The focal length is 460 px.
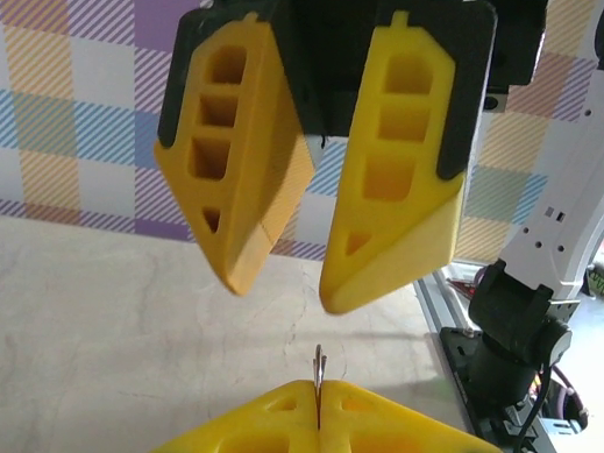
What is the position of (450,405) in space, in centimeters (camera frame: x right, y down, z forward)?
(15.3, 18.5, 46.1)

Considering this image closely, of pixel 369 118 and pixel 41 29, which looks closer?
pixel 369 118

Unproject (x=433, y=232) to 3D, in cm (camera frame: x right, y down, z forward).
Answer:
(2.7, 0.1, 9.4)

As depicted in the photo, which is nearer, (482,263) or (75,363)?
(75,363)

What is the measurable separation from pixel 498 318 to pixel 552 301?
0.05m

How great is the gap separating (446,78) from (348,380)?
1.396 feet

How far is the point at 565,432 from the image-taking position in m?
0.45

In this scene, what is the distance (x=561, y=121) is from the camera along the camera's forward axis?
680mm

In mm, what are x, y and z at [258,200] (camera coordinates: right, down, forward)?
(-11, -6, 114)

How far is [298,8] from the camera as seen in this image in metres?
0.13

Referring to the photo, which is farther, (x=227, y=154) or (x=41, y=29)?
(x=41, y=29)

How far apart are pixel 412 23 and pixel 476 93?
0.02 metres

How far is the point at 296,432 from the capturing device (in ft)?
0.23

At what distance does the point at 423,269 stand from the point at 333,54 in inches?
2.87

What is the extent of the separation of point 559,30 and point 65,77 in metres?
0.70

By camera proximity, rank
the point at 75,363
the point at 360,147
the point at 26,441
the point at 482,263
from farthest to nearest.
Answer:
the point at 482,263
the point at 75,363
the point at 26,441
the point at 360,147

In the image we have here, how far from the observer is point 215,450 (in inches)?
2.63

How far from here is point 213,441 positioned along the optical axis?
0.07 m

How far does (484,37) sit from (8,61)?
2.448ft

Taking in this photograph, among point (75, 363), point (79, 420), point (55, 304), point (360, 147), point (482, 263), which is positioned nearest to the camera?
point (360, 147)

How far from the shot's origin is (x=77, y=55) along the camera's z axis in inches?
25.59

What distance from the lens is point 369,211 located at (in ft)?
0.31

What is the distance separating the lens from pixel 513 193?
0.73 metres
